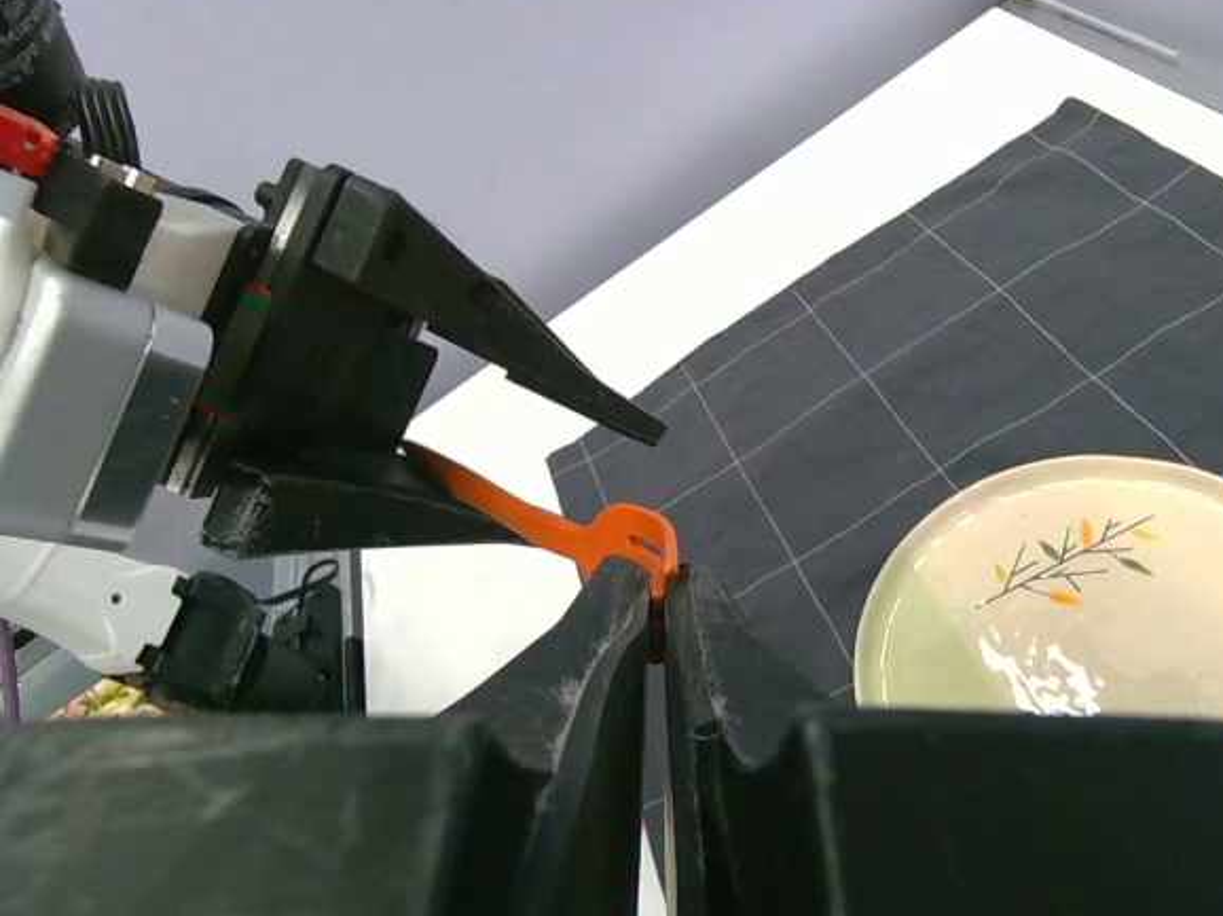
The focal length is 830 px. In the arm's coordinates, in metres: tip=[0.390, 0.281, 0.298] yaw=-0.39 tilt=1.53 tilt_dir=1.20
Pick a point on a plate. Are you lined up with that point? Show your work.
Plate: pixel (1084, 584)
Going straight down, the gripper lands at: (986, 879)
Gap right in the picture: about 0.073 m
Gap up in the picture: about 0.121 m
Picture right, in the arm's axes = (cos(yaw), sin(yaw)) = (cos(-0.39), sin(-0.39)) = (0.925, -0.380)
Picture up, in the arm's axes = (-sin(yaw), cos(yaw)) = (0.380, 0.925)
Move = gap right * picture right + gap up * picture up = 0.073 * (0.925, -0.380) + 0.121 * (0.380, 0.925) = (0.114, 0.084) m
Target = tip + move = (0.390, 0.281) + (0.114, 0.084) = (0.504, 0.365) m
Length of the move = sqrt(0.114^2 + 0.084^2) = 0.142 m
Lined up (within 0.02 m)? 0.142 >= 0.02, so no
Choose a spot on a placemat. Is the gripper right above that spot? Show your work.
Placemat: pixel (1088, 295)
Going straight down, the gripper lands at: (986, 879)
Gap right in the picture: about 0.126 m
Gap up in the picture: about 0.301 m
Picture right, in the arm's axes = (cos(yaw), sin(yaw)) = (cos(-0.39), sin(-0.39)) = (0.925, -0.380)
Picture up, in the arm's axes = (-sin(yaw), cos(yaw)) = (0.380, 0.925)
Move = gap right * picture right + gap up * picture up = 0.126 * (0.925, -0.380) + 0.301 * (0.380, 0.925) = (0.231, 0.231) m
Target = tip + move = (0.390, 0.281) + (0.231, 0.231) = (0.621, 0.512) m
Length of the move = sqrt(0.231^2 + 0.231^2) = 0.327 m
Lined up (within 0.02 m)? 0.327 >= 0.02, so no
